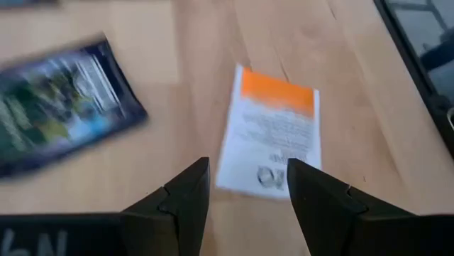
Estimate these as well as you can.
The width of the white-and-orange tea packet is 7 centimetres.
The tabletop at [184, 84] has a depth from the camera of 15 centimetres.
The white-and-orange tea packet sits 15 centimetres from the camera.
